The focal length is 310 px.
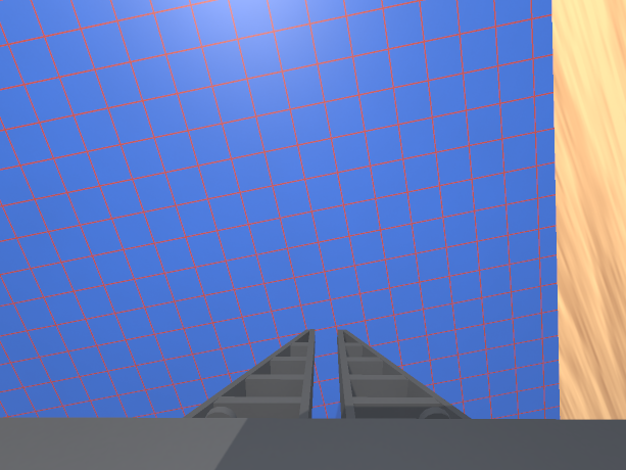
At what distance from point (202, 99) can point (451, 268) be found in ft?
0.483

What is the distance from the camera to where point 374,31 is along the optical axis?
135 mm

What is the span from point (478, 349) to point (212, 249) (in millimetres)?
156

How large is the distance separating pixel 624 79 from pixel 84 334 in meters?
0.297

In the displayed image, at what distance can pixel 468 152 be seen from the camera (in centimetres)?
14.6

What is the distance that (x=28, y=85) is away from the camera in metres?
0.142

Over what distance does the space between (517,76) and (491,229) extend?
0.236 feet

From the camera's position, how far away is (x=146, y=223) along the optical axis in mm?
155

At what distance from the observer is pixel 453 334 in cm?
16.7

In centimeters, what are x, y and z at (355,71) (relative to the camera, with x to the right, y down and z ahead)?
(2.0, -7.4, 13.9)

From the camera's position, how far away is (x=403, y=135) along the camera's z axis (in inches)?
5.68

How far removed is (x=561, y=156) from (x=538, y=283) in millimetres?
66

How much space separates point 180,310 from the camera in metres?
0.165

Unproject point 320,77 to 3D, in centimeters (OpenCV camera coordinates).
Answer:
(0.3, -7.1, 13.9)

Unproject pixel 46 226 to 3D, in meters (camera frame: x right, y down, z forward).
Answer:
(-0.130, -0.004, 0.156)

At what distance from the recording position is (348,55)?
137mm

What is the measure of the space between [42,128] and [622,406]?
0.348 meters

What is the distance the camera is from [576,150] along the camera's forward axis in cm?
14.5
